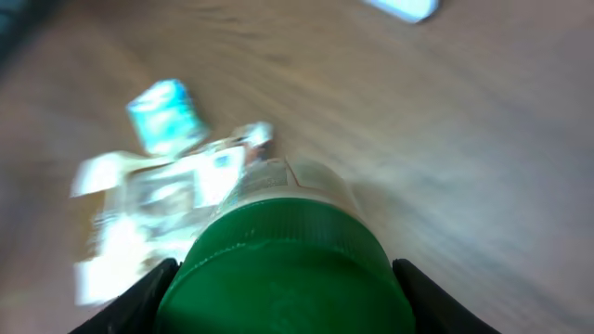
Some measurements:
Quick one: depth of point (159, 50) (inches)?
14.1in

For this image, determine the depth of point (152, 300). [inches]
2.7in

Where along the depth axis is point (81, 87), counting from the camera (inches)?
15.1in

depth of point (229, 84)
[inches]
12.7in

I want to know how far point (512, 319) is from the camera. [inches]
8.5in

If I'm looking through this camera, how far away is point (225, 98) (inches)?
12.6in

